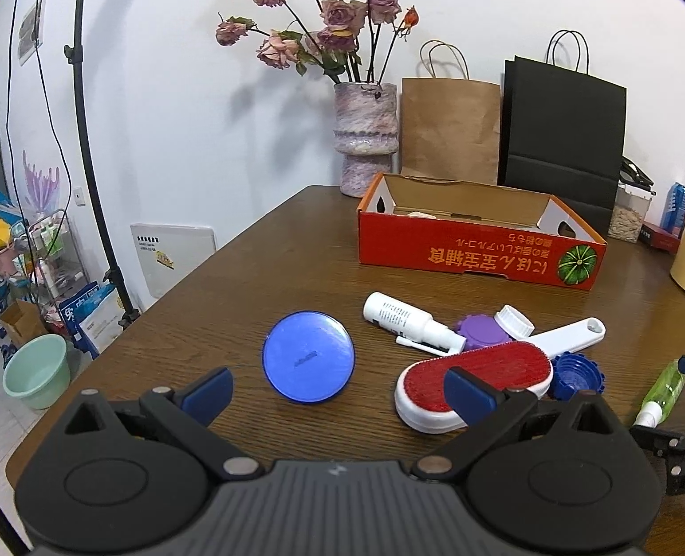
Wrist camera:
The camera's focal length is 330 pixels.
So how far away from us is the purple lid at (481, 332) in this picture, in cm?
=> 26.8 cm.
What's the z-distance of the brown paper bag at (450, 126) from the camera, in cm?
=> 58.4 cm.
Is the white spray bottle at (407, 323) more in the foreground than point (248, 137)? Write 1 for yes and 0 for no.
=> 1
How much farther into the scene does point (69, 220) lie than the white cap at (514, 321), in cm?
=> 93.1 cm.
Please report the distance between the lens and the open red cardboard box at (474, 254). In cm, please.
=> 37.2 cm.
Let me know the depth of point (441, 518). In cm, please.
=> 4.3 cm.
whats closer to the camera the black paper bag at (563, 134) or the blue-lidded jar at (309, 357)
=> The blue-lidded jar.
